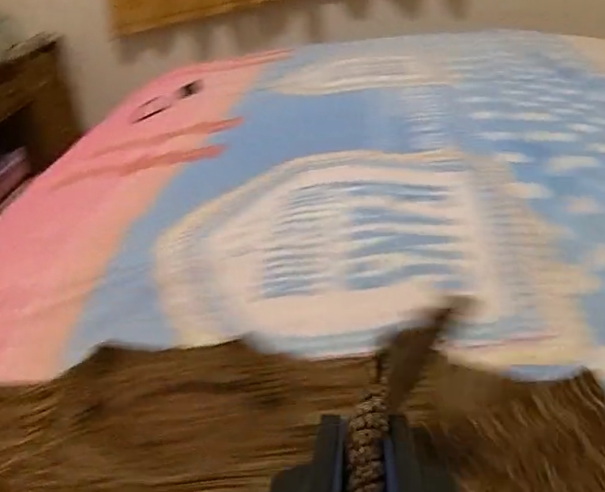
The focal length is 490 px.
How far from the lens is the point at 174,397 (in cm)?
28.7

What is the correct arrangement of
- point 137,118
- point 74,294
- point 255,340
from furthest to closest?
point 137,118 > point 74,294 > point 255,340

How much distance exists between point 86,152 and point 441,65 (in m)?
0.651

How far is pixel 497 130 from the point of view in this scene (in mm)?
541

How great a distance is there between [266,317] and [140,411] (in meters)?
0.108

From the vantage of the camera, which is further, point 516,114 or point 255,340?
point 516,114

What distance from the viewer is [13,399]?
0.996ft

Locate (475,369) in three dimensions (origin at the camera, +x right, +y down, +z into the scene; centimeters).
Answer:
(9.2, 6.5, 24.0)

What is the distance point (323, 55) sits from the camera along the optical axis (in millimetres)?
1043

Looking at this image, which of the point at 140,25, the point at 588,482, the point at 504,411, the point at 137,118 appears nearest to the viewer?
the point at 588,482

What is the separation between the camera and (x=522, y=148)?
19.19 inches

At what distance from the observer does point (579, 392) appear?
22.1 centimetres

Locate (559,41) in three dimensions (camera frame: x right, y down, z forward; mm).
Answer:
(588, -512, 970)

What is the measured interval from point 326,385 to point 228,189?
30.8 cm

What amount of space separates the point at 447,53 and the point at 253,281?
2.540 feet

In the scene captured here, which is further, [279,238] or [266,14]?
[266,14]

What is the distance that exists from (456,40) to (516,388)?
1013 mm

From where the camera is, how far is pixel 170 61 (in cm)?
198.2

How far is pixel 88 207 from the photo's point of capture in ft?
1.831

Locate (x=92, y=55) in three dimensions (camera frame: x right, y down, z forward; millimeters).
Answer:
(-966, -888, 1961)

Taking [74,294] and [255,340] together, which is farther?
[74,294]

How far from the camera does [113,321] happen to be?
364 mm

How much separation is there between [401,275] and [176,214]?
0.836 ft
